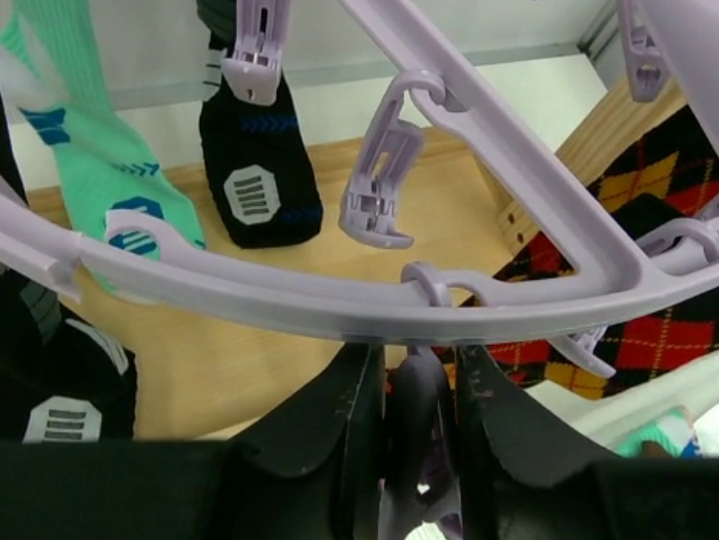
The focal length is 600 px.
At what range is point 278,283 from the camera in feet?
0.353

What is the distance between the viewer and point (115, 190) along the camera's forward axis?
0.454 meters

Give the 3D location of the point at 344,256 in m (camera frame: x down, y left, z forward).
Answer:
(-0.013, 0.013, 0.564)

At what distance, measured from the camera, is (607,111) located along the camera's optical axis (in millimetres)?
448

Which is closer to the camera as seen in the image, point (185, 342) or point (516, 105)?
point (185, 342)

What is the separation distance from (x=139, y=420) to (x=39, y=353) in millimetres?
167

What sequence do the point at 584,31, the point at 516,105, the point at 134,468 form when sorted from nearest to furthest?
1. the point at 134,468
2. the point at 516,105
3. the point at 584,31

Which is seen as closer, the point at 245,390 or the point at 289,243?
the point at 245,390

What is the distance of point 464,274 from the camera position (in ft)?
0.390

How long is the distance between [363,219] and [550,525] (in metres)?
0.139

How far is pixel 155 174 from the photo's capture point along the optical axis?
474 mm

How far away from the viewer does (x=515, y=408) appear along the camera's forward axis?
0.091m

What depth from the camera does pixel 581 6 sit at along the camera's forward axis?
0.735 meters

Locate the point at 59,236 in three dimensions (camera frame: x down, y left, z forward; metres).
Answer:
(-0.006, 0.052, 0.108)

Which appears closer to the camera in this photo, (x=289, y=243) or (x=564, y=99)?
(x=289, y=243)

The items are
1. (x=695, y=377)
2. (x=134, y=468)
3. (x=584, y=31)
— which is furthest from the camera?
(x=584, y=31)

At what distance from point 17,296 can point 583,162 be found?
0.406m

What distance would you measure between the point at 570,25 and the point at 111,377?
699 millimetres

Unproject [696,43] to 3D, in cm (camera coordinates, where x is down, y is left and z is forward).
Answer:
(-5.1, -7.6, 12.8)

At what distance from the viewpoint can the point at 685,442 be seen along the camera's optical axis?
500 mm

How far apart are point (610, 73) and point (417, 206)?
40.0 centimetres

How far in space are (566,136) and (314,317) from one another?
673 millimetres

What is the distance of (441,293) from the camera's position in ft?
0.366
